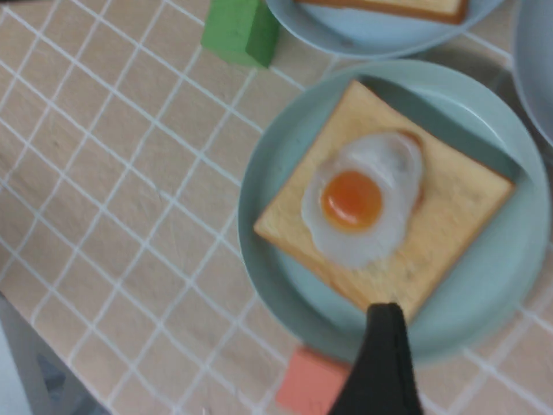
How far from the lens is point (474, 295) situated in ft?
0.967

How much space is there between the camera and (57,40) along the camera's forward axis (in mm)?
447

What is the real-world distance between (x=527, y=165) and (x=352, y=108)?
0.103 m

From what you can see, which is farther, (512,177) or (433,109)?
(433,109)

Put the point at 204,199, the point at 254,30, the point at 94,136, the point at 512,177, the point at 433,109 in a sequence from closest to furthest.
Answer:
the point at 512,177
the point at 433,109
the point at 254,30
the point at 204,199
the point at 94,136

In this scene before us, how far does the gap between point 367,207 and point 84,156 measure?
0.242 m

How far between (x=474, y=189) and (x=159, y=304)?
23.5cm

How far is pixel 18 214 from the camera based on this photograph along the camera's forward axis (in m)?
0.451

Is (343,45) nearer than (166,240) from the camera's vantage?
Yes

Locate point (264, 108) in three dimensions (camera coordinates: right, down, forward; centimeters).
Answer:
(-0.8, -6.8, 36.2)

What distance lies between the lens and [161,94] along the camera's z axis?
0.400 meters

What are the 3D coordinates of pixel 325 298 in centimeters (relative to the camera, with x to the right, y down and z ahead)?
(3.1, 5.9, 33.5)

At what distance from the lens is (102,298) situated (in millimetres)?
409

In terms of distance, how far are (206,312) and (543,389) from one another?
0.219m

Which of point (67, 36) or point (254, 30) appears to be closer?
point (254, 30)

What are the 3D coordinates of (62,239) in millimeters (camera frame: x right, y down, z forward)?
(-168, 25, 429)

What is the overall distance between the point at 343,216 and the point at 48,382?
1.151 feet

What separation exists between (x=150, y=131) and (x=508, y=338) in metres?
0.285

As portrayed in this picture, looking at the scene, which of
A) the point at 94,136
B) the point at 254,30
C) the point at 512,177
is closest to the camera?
the point at 512,177

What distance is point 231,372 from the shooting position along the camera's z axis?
0.359 m

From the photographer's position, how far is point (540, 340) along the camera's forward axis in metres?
0.282

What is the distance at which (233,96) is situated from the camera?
1.224 ft

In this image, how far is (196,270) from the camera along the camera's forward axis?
376mm
